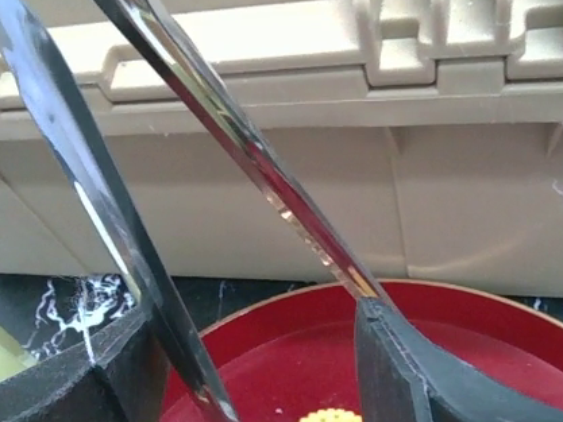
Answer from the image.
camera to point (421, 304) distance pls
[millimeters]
301
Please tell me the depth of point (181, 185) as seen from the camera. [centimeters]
27.5
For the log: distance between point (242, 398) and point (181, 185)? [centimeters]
11.6
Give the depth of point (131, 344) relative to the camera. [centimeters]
10.9
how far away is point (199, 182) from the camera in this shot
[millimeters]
270
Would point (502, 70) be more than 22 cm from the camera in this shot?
no
